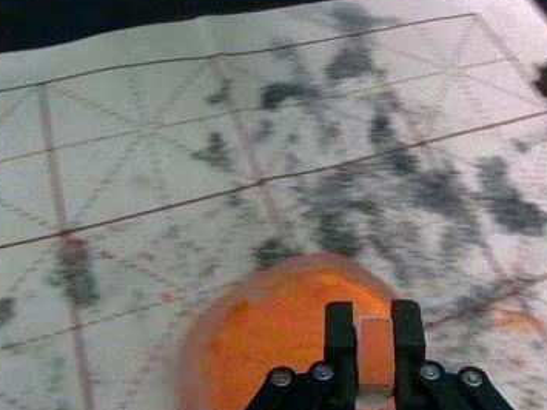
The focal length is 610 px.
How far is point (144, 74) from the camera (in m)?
0.360
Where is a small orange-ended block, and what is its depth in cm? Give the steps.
Position in the image: (375, 332)
Endpoints: (375, 318), (375, 393)
Size in pixels = 393 - 318 = 75 px
Actual size ≈ 1.7 cm
Distance from the camera = focal length * actual size / size in pixels = 610 * 1.7 / 75 = 13.8 cm
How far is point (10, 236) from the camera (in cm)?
28.2
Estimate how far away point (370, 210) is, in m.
0.322
